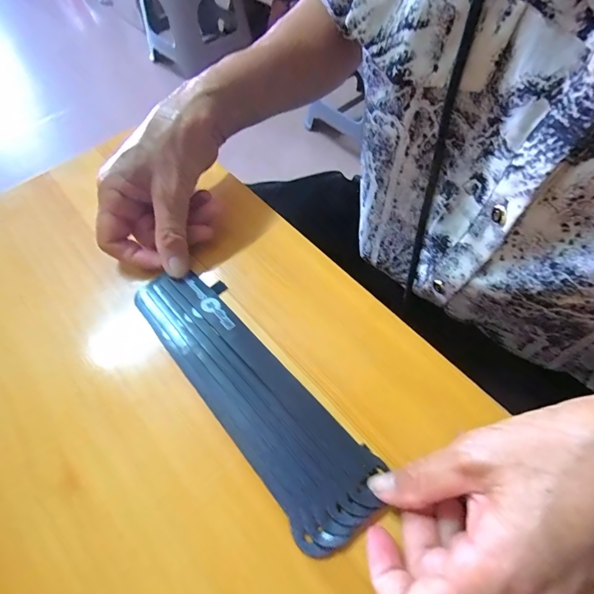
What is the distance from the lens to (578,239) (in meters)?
0.189

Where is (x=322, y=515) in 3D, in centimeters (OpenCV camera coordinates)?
(1.4, 11.5, 18.8)

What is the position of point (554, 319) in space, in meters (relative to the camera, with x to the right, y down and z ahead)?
(0.159, 0.014, 0.222)

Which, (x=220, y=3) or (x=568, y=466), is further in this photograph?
(x=220, y=3)

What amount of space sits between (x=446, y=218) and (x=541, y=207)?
0.065 metres

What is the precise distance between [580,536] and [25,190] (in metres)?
0.434

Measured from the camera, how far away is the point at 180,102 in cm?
24.2

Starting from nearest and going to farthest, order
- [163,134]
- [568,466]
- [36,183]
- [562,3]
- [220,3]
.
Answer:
1. [568,466]
2. [562,3]
3. [163,134]
4. [36,183]
5. [220,3]

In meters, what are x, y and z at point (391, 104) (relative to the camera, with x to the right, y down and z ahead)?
(0.062, -0.126, 0.235)

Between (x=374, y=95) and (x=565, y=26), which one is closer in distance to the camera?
(x=565, y=26)

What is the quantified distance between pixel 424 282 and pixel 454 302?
0.092 feet

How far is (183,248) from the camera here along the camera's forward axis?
0.256 m

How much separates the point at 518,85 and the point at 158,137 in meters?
0.209

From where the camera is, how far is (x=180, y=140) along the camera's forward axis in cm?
23.6

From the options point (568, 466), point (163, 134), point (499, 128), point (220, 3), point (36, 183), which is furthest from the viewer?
point (220, 3)

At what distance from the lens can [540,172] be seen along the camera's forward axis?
177 millimetres

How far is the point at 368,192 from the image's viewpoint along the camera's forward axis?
0.295 meters

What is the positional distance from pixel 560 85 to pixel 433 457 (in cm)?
18.3

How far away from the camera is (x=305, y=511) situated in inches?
7.52

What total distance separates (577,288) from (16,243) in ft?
1.532

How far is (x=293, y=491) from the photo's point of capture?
7.83 inches

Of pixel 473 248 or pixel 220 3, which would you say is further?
pixel 220 3

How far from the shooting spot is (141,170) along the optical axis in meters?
0.236
